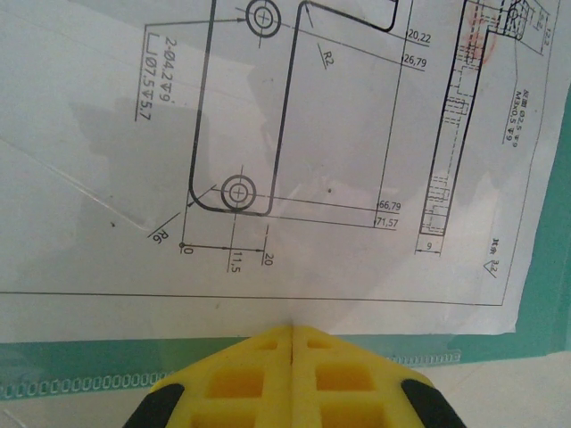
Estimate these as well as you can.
What's the distance to pixel (x=536, y=379) from the camera position? Round it.
=> 0.13 meters
depth from camera for pixel (x=93, y=212)
Round it.
=> 0.08 meters
In three-dimensional space, how far apart are pixel (x=256, y=18) and pixel (x=244, y=366)? Round it.
=> 0.08 meters
Okay, pixel (x=537, y=163) versus pixel (x=256, y=18): which one's closer to the camera?
=> pixel (x=256, y=18)
